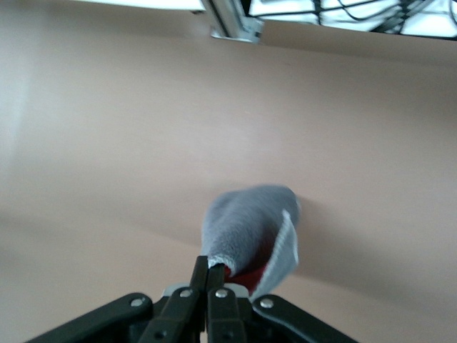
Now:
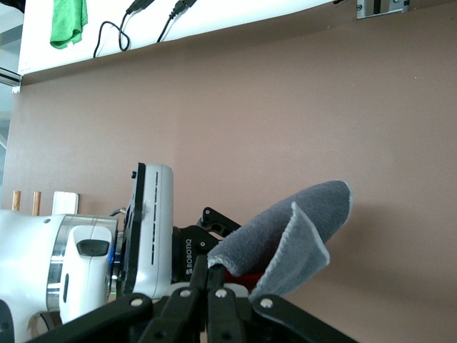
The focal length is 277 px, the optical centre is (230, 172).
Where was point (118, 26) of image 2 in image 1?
out of view
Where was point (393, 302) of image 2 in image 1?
hidden
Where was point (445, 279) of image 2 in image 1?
hidden
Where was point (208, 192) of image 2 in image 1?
[44, 184]
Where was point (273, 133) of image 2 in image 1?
[115, 136]
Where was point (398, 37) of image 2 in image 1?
[242, 67]
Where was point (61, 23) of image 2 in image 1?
out of view
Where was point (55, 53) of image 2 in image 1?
out of view
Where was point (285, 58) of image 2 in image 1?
[141, 58]
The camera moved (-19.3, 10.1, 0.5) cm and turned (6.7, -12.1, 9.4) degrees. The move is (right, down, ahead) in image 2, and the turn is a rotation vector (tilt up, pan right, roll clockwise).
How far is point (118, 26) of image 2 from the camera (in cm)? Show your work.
Same point in image 1: out of view, so can't triangulate
Depth by eye ≈ 80.0 cm
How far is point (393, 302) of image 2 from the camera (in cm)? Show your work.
Same point in image 1: hidden, so can't triangulate
Depth by eye ≈ 43.8 cm
